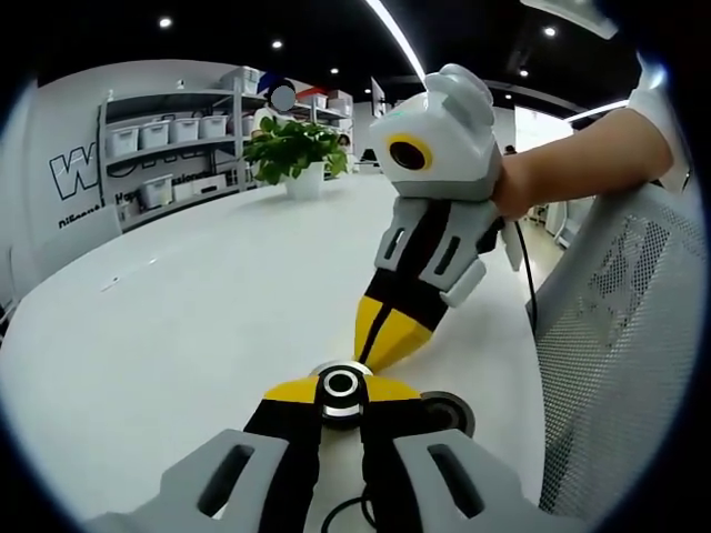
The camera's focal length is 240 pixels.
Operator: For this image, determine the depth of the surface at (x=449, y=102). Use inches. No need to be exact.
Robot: roughly 4 inches
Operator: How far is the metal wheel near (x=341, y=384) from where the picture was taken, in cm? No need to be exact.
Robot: roughly 12 centimetres
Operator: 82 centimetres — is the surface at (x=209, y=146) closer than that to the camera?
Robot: no
